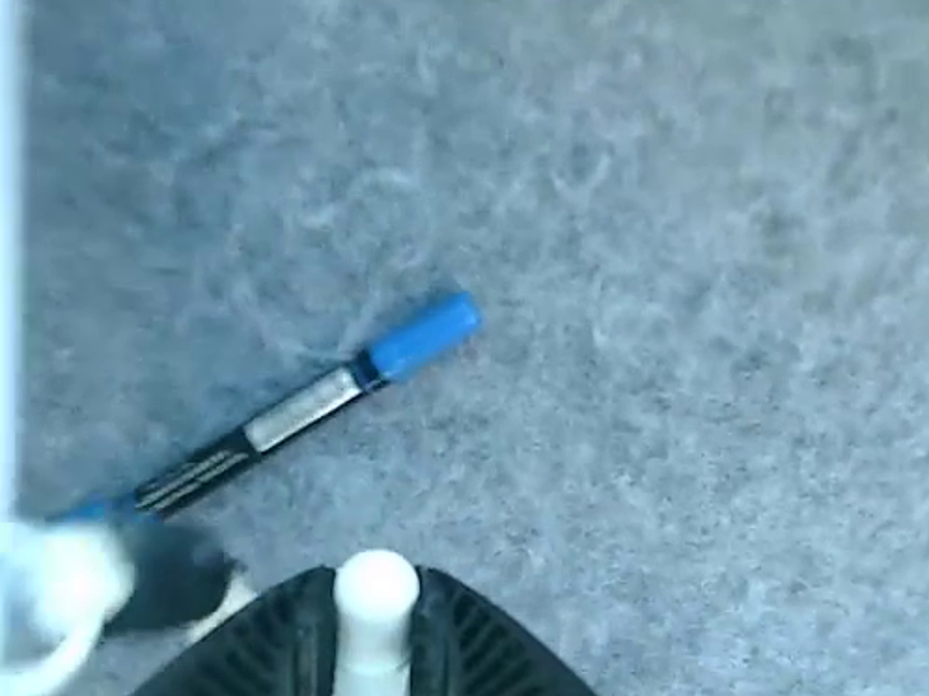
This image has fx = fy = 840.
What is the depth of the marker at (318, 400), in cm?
20.5
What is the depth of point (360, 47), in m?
0.175
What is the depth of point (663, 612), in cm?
21.8
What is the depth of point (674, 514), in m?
0.209
